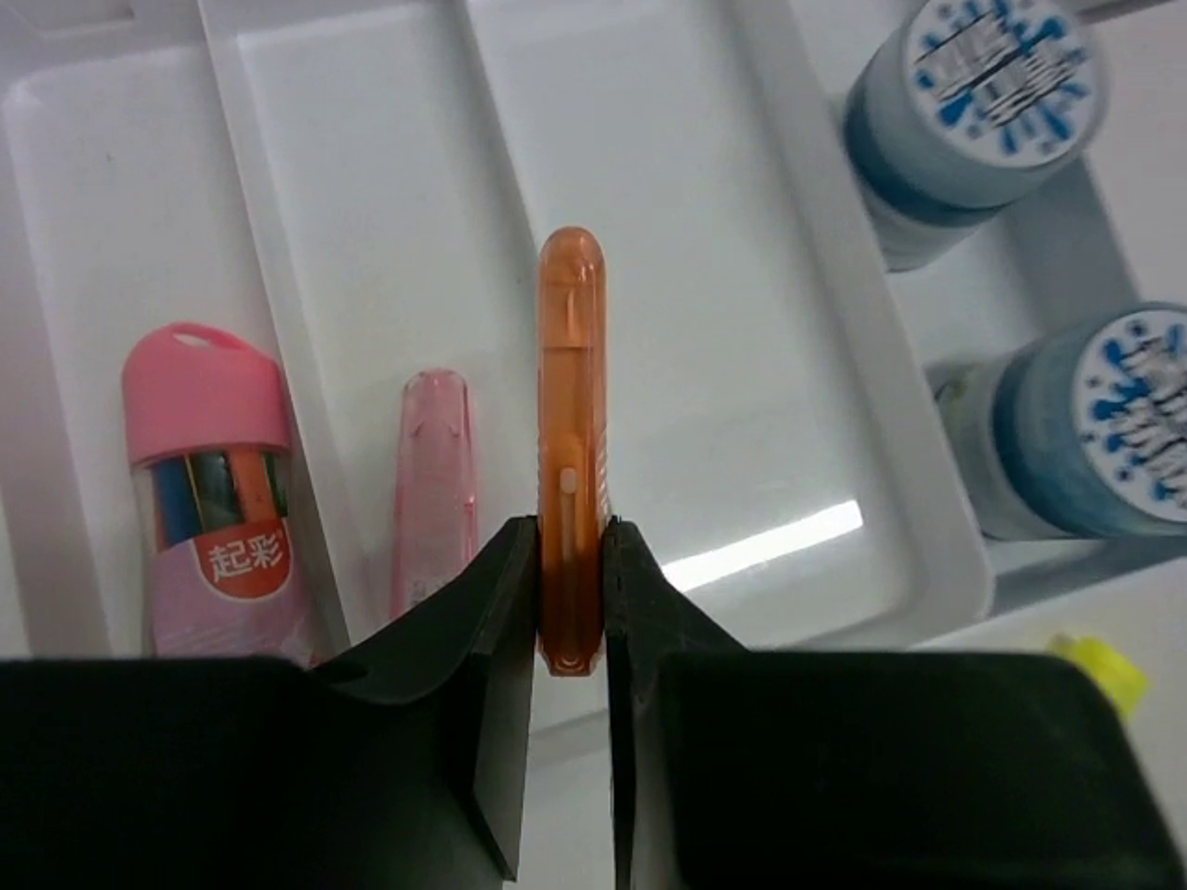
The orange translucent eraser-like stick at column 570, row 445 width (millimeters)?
11 mm.
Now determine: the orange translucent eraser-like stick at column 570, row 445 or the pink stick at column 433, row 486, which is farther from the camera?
The pink stick.
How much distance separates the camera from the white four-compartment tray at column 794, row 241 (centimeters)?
26.1 cm.
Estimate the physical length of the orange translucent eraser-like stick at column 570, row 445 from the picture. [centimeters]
7.6 cm.
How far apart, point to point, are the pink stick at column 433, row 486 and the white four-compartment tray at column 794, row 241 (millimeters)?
153 mm.
